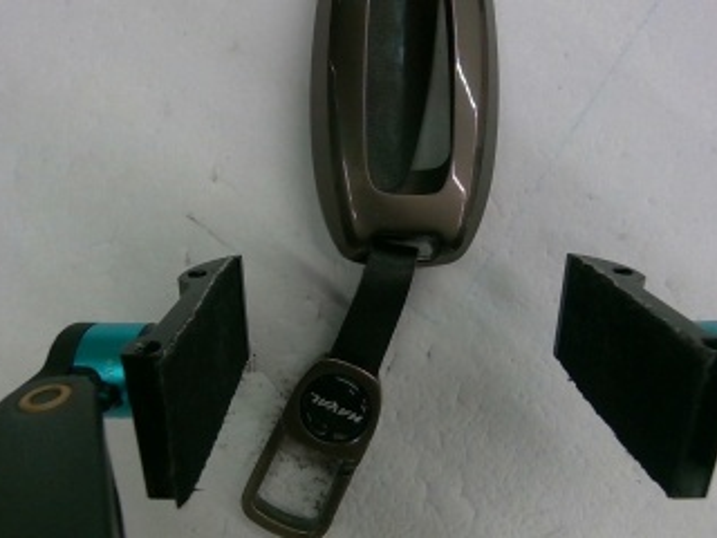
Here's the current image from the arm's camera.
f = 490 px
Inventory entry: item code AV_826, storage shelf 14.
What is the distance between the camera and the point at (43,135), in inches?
4.6
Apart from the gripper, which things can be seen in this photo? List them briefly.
A bronze key case, a strap, a metal clip, a white surface
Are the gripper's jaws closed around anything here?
No, they are open
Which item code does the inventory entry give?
AV_826
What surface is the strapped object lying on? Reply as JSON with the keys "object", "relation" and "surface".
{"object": "bronze key case", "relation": "on", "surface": "white surface"}
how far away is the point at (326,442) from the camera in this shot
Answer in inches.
4.3
